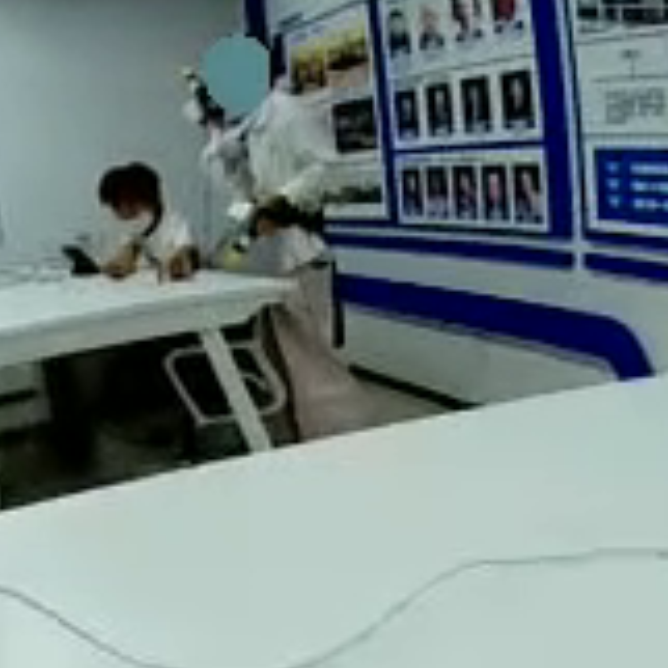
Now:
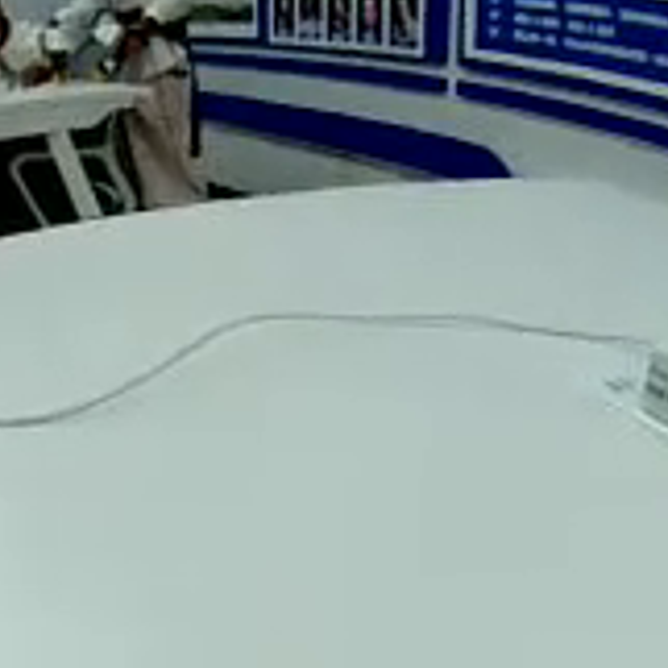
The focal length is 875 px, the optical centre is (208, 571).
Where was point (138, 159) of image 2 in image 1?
[286, 352]
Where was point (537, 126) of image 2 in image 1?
[663, 294]
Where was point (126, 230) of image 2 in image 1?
[311, 462]
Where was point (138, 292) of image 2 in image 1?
[339, 535]
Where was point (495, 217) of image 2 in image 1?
[651, 432]
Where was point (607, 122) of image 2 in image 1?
out of view
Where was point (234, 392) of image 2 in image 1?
[445, 646]
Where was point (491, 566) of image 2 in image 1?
out of view
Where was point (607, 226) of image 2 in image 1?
out of view
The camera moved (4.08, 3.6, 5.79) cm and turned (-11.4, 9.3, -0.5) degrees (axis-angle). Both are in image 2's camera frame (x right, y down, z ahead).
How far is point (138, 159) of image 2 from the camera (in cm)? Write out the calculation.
In image 1: (286, 352)
Lens distortion: too large to triangulate
Estimated depth ≈ 224.5 cm
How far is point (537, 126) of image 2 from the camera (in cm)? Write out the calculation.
In image 1: (663, 294)
Lens distortion: too large to triangulate
Estimated depth ≈ 228.8 cm
